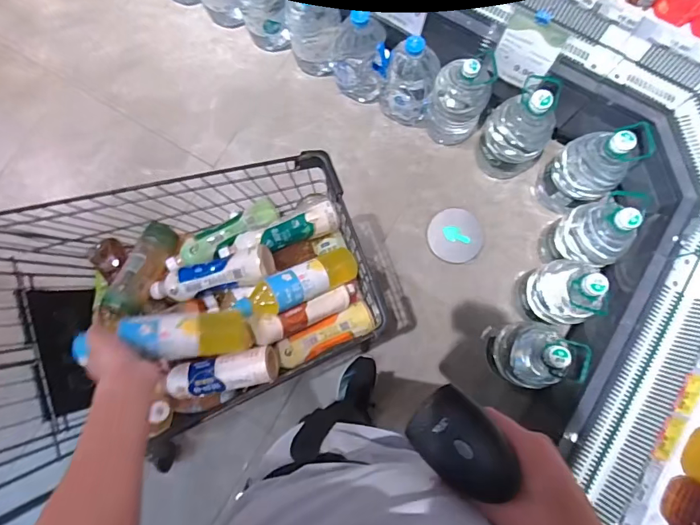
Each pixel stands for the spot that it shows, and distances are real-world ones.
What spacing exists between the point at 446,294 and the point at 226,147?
0.905 meters

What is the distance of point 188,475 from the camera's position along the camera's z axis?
1.443 metres

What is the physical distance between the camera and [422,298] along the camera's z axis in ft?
4.861

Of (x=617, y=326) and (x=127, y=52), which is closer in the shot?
(x=617, y=326)

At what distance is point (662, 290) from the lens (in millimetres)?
1118

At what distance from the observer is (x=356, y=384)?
1.369 metres

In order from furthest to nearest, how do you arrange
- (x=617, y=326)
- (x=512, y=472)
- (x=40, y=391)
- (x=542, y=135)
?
(x=542, y=135) → (x=617, y=326) → (x=40, y=391) → (x=512, y=472)

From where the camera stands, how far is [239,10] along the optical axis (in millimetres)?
1526

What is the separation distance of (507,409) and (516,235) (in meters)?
0.599

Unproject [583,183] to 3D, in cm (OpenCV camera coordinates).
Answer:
(69.8, -23.6, 133.9)

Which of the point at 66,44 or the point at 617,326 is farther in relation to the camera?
the point at 66,44

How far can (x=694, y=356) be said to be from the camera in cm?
102.8

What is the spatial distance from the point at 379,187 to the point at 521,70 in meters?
0.576

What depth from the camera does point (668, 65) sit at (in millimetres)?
1166

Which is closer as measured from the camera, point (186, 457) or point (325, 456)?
point (325, 456)

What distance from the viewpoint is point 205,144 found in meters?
1.547

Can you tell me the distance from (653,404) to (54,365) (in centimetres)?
126.3

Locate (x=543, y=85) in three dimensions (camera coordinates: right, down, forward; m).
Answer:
(0.519, -0.477, 1.204)

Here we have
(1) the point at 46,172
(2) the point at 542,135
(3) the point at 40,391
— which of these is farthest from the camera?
(1) the point at 46,172

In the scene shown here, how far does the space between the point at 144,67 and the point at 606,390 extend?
1805 mm

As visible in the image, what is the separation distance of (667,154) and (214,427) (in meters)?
1.542

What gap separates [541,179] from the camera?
4.937 feet

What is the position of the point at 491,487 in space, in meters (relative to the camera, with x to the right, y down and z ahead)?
(0.111, 0.176, 0.350)
